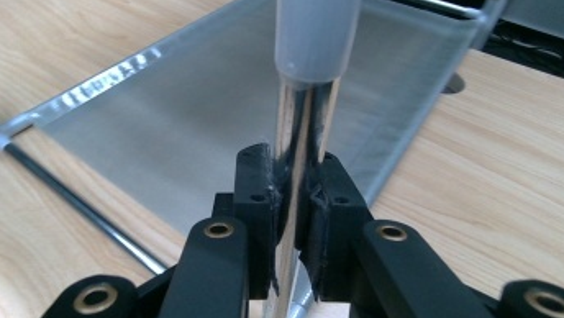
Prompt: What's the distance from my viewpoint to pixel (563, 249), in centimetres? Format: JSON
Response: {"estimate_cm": 23.5}

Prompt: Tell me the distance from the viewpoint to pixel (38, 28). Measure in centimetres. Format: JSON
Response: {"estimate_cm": 38.7}

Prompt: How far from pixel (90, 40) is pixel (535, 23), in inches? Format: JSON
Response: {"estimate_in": 59.8}

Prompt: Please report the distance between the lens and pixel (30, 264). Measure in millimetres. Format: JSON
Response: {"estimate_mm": 197}

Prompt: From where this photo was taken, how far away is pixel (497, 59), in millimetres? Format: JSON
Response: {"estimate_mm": 395}

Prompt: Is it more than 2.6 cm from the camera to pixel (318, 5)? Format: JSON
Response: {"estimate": true}

